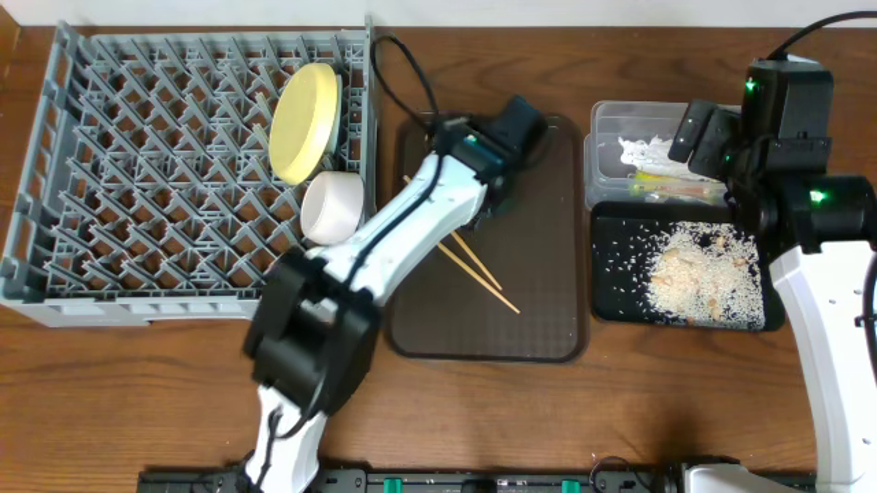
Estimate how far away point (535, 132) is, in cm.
68.9
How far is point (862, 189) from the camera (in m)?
0.459
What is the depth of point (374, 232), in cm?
51.9
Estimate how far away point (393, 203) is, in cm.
54.5
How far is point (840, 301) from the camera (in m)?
0.432
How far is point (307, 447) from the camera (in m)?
0.624
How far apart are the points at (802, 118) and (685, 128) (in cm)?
16.6
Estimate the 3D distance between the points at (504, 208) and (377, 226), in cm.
29.8
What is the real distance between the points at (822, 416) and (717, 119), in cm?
30.4
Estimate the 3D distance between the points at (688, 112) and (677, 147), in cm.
3.9
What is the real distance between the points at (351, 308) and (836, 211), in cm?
36.1
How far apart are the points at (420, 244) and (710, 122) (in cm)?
32.1
